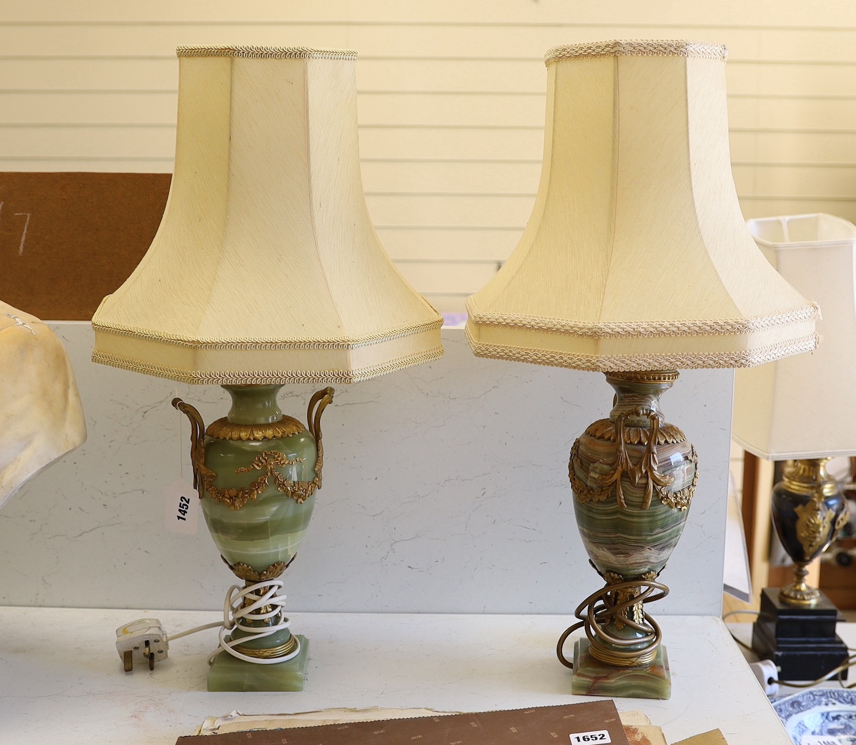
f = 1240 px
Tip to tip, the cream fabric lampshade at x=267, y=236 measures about 289 mm.
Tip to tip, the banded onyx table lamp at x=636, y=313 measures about 558 mm.
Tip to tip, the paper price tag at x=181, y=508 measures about 58 mm.
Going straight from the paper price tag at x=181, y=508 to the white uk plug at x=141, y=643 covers 142 mm.
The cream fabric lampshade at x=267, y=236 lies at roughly 1081 mm from the camera.
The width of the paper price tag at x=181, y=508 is 36 mm.
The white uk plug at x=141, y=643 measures 50 mm across.
